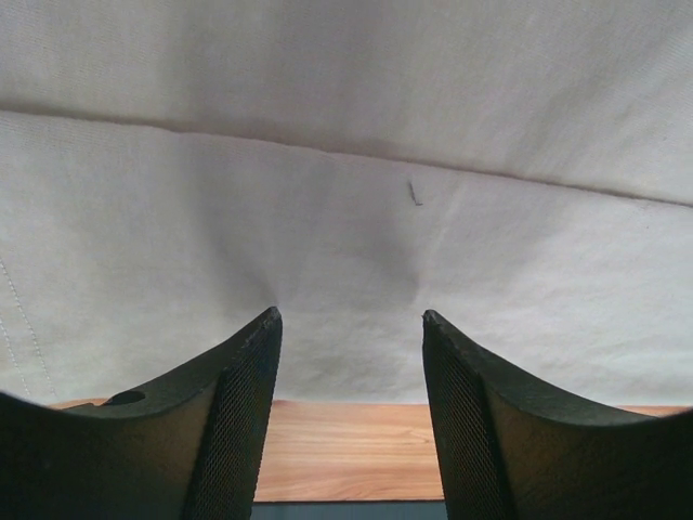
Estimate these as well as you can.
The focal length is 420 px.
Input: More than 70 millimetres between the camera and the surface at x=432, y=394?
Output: Yes.
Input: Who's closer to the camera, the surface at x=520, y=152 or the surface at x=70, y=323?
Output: surface at x=520, y=152
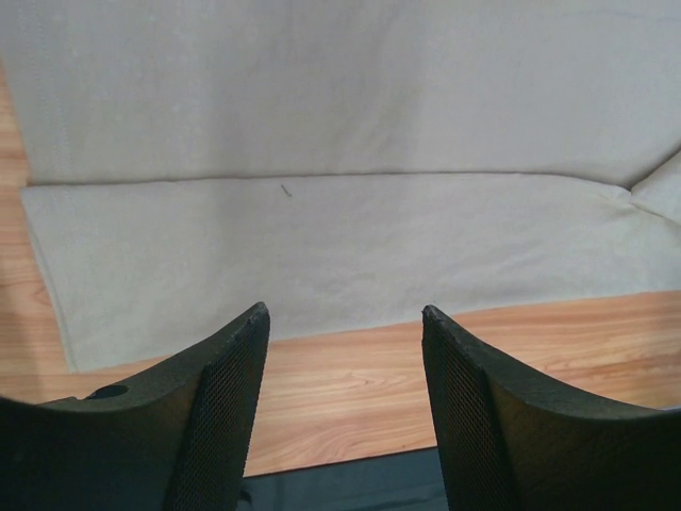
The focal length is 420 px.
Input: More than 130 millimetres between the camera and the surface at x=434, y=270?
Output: Yes.
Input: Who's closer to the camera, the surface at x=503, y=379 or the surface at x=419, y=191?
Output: surface at x=503, y=379
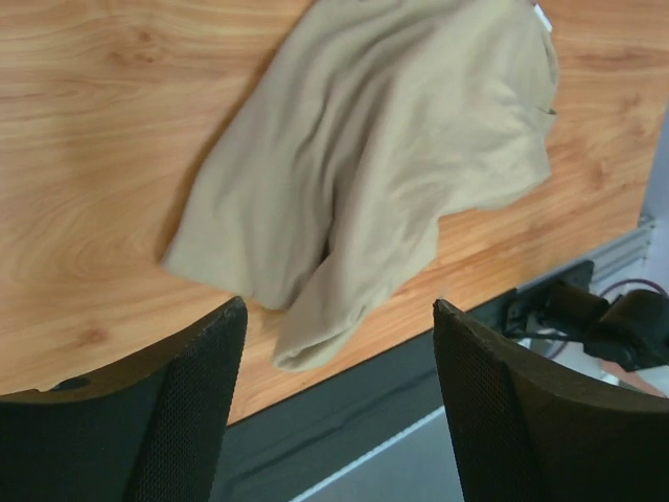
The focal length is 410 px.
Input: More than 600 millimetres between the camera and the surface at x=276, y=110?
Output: No.
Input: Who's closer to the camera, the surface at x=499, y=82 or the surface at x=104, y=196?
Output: surface at x=104, y=196
